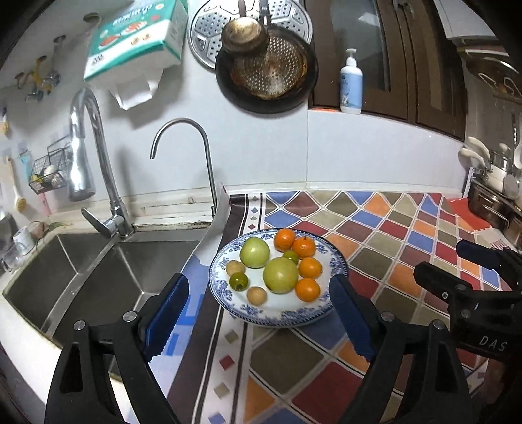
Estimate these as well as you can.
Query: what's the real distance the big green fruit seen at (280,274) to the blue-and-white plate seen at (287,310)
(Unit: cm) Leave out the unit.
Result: 4.9
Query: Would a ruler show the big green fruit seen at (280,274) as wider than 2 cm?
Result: yes
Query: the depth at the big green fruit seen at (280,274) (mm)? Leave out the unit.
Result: 258
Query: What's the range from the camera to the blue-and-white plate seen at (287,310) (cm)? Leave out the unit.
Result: 24.3
